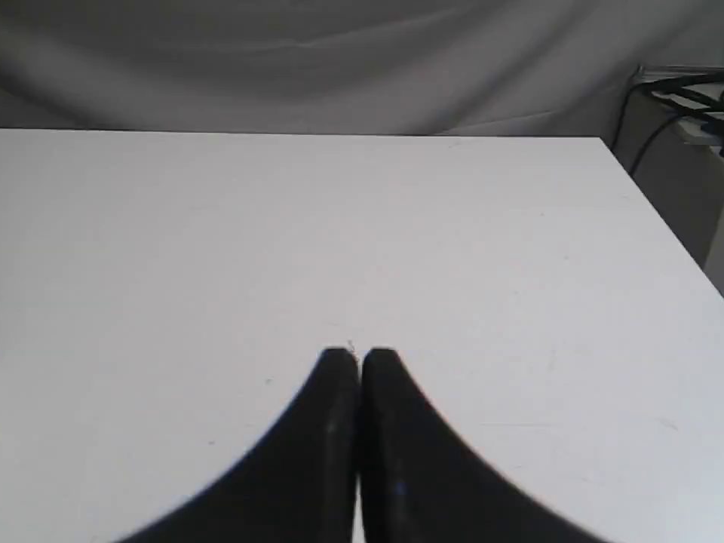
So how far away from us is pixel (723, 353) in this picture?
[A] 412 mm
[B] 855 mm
A
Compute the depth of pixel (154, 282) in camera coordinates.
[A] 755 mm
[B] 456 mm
B
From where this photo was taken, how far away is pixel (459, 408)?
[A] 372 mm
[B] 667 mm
A
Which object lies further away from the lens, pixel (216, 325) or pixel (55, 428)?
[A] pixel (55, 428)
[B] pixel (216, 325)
B
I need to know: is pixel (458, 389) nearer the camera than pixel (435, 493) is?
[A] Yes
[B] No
B
